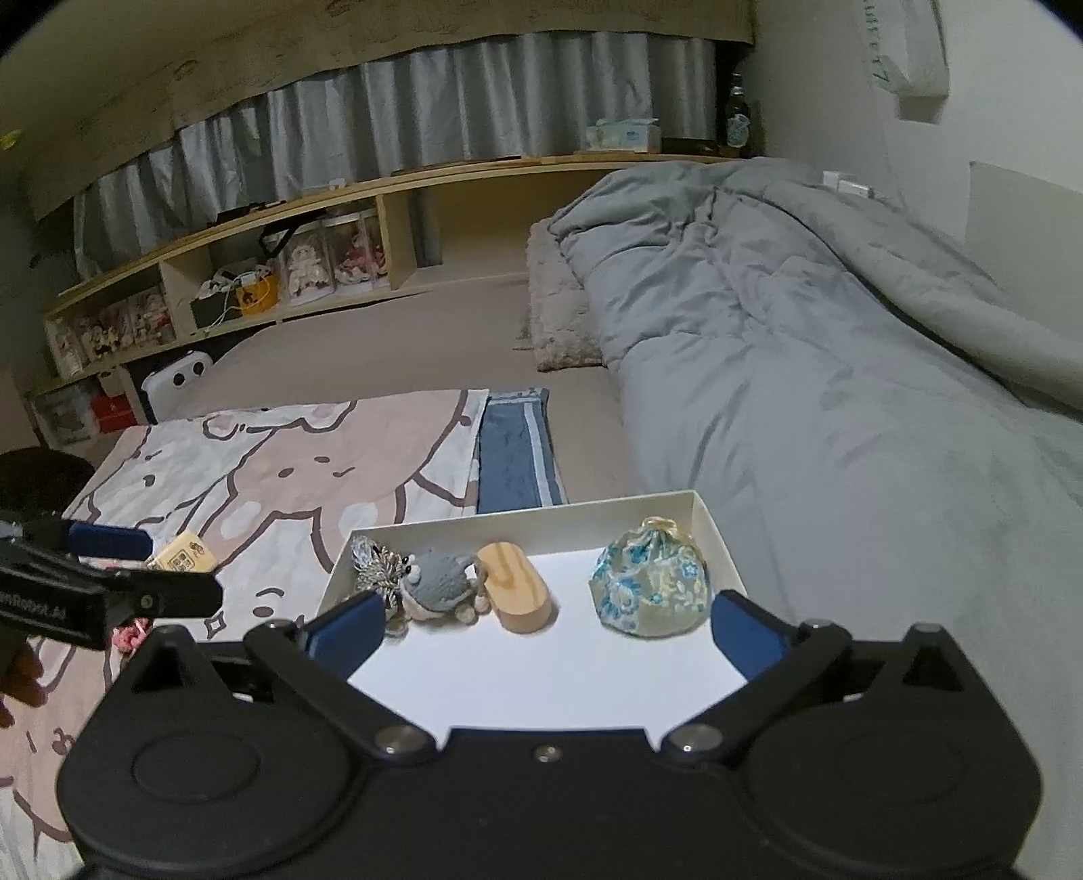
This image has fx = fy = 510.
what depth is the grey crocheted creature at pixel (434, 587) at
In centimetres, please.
Around 37.1 cm.

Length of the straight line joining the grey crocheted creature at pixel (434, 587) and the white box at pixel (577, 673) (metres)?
Around 0.125 m.

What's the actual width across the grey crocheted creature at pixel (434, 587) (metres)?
Around 0.069 m.

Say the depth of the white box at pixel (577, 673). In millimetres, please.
Around 341 mm.

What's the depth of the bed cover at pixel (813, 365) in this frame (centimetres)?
Around 41.6 cm.

